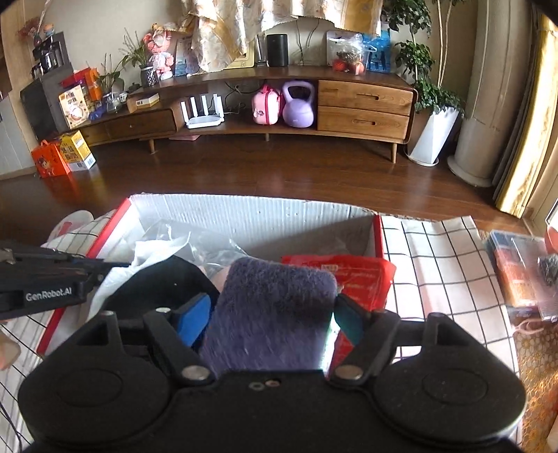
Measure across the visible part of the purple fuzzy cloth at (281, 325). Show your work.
Actual size ≈ 5.9 cm
Endpoints: (214, 310), (327, 336)
Size in pixels = √((327 − 214)² + (336 − 310)²) = 116 px
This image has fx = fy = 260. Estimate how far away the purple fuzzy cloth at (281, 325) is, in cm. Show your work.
Depth = focal length × actual size / size in pixels = 260 × 5.9 / 116 = 13.2 cm
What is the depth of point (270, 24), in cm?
105.0
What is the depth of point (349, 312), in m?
0.110
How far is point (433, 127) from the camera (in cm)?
112.8
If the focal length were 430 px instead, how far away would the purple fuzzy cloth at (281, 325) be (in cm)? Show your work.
Depth = focal length × actual size / size in pixels = 430 × 5.9 / 116 = 21.9 cm
